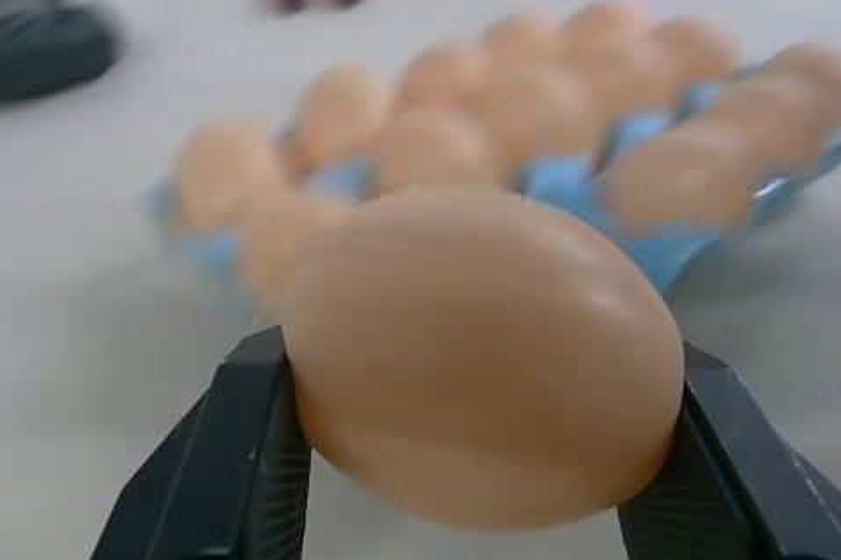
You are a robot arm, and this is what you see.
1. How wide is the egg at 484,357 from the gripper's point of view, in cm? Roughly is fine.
4 cm
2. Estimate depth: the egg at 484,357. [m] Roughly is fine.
0.07 m
